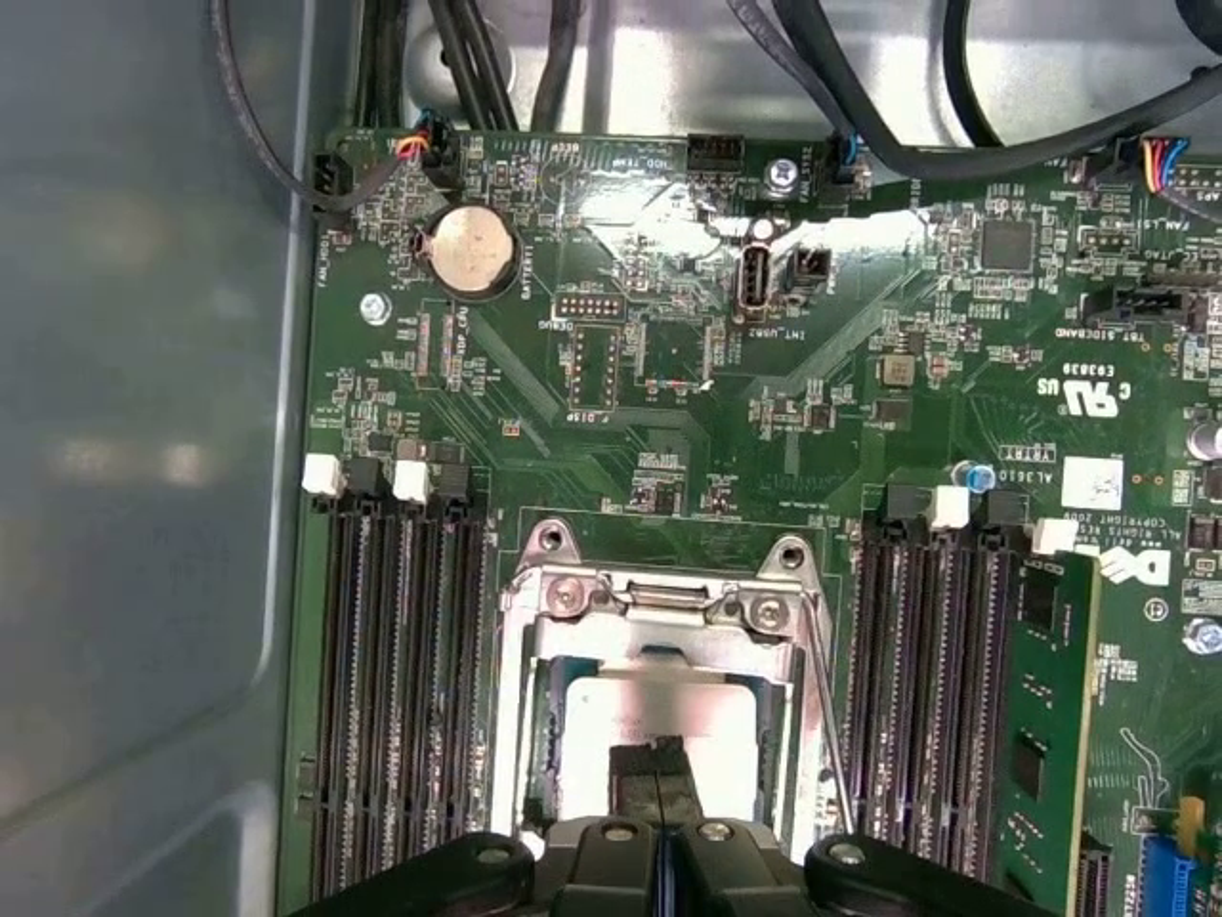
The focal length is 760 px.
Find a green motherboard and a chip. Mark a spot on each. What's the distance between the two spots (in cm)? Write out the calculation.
Green motherboard: at (715, 352), depth ≈ 17.6 cm
Chip: at (1007, 239), depth ≈ 17.1 cm
Difference in the image plane ≈ 7.0 cm
Depth difference = 17.6 − 17.1 = 0.5 cm
Distance = √(difference in the image plane² + depth difference²) = √(7.0² + 0.5²) = 7.0 cm
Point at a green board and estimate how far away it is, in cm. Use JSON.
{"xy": [690, 434], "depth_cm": 17.7}
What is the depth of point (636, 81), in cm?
19.2
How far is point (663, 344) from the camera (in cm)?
17.7
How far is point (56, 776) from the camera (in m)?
0.117
